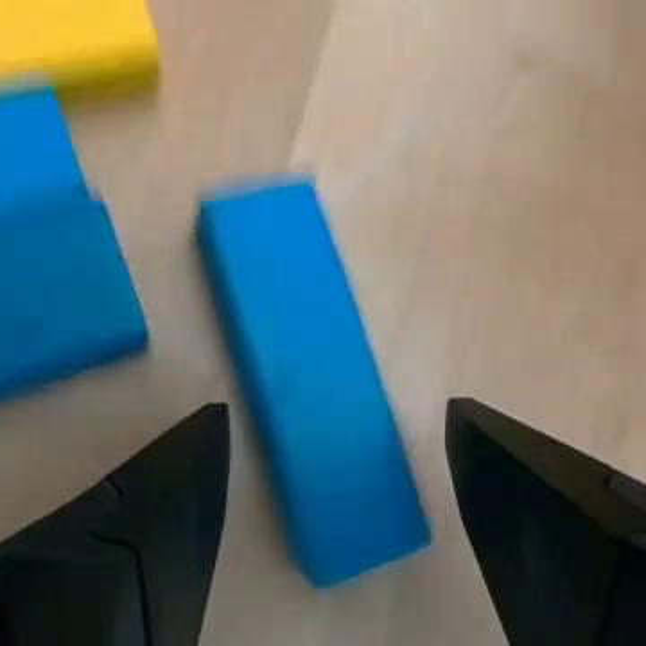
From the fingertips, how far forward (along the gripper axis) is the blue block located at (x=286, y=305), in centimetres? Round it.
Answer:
Around 1 centimetre.
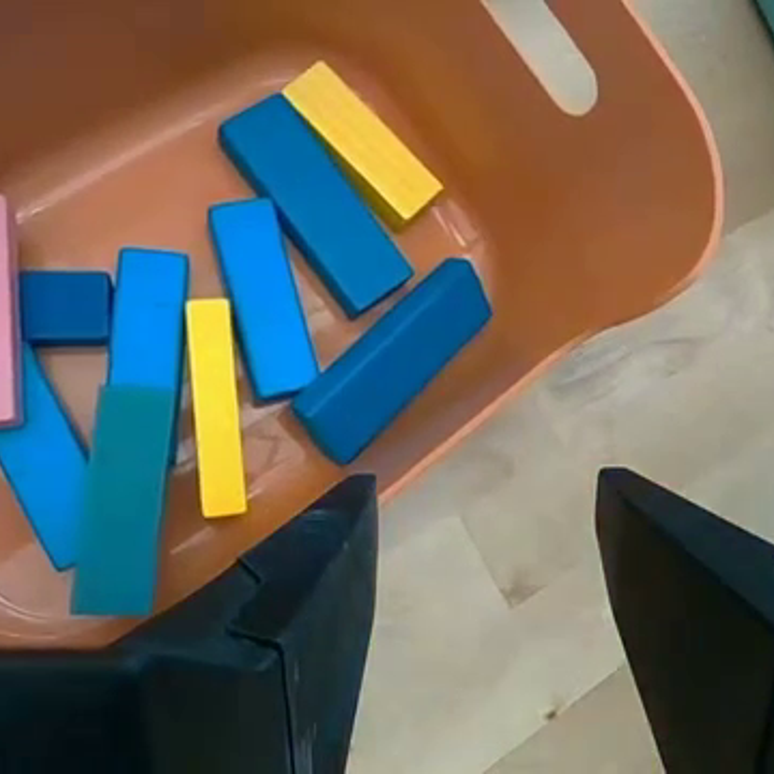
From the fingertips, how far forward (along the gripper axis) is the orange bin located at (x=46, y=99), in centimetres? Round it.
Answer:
Around 15 centimetres.
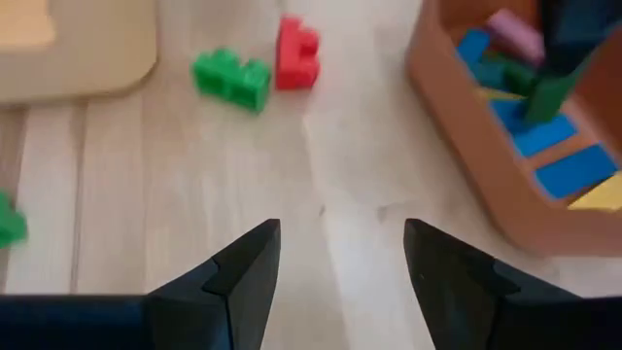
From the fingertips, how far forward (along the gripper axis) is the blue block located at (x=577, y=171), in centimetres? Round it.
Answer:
Around 17 centimetres.
